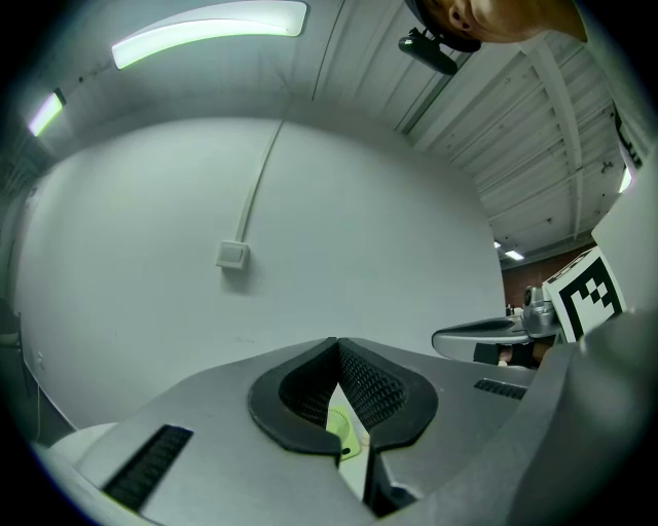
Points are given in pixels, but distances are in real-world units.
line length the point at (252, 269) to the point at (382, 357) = 0.495 metres.
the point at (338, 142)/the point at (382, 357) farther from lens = The point at (338, 142).
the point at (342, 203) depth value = 0.641 metres.
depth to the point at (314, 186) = 0.622 metres.
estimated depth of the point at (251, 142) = 0.591 metres.
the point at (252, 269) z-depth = 0.477 metres.
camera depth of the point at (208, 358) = 0.365 metres.
